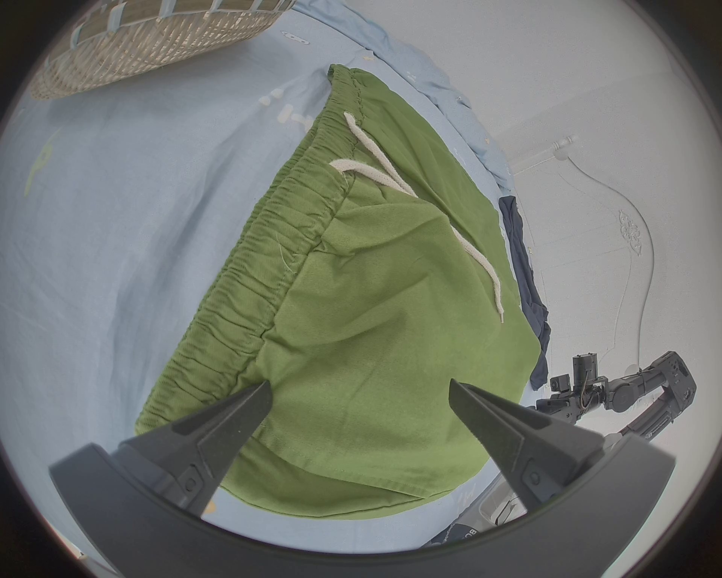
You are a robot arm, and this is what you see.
dist point (422, 241) to point (221, 205) (cm): 11.6
dist point (372, 428) to point (276, 308) (cm): 8.4
dist point (322, 273) to point (410, 170) (cm): 11.9
distance camera to point (372, 428) (cm): 9.5
